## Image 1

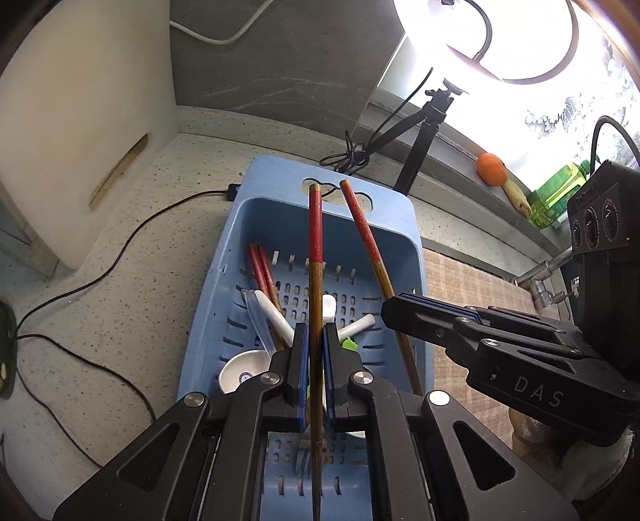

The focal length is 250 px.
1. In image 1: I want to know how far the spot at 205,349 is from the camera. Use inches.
5.6 inches
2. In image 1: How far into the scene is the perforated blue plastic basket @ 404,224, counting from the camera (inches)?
9.2 inches
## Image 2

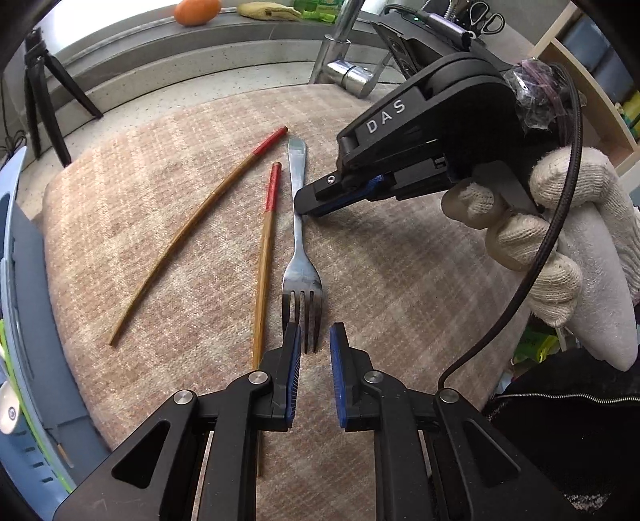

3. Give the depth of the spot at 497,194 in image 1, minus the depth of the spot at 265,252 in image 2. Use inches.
9.5 inches
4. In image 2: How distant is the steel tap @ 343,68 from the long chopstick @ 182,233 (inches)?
11.0 inches
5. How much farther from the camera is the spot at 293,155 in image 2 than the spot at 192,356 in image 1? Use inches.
2.3 inches
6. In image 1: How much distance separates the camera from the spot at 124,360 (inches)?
6.6 inches
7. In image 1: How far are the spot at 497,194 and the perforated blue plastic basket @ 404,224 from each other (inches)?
13.9 inches
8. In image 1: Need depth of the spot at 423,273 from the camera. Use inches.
8.3 inches
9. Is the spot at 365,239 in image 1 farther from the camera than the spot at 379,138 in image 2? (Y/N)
Y
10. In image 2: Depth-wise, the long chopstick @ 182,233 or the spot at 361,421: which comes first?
the spot at 361,421
